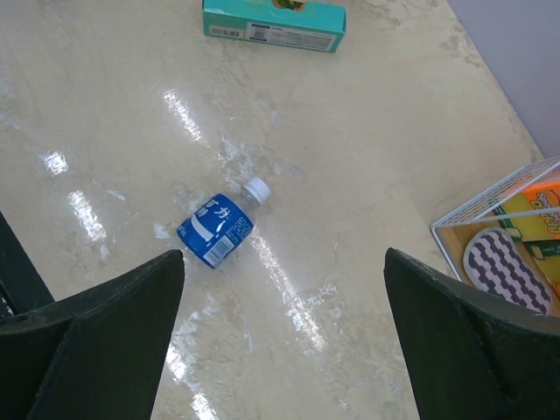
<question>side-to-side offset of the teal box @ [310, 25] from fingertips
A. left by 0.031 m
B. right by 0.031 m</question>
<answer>B</answer>
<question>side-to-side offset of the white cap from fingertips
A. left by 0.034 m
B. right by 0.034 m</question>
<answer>A</answer>
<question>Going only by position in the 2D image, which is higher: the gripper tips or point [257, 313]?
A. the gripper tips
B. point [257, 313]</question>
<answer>A</answer>
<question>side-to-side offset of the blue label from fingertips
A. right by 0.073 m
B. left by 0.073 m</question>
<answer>B</answer>
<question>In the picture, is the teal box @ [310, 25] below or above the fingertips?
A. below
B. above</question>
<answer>B</answer>
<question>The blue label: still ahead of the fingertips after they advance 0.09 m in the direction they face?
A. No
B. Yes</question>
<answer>B</answer>
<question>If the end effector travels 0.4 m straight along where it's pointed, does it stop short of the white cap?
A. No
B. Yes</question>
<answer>A</answer>
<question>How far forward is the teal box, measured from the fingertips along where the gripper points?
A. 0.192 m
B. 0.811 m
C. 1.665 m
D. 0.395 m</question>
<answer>D</answer>
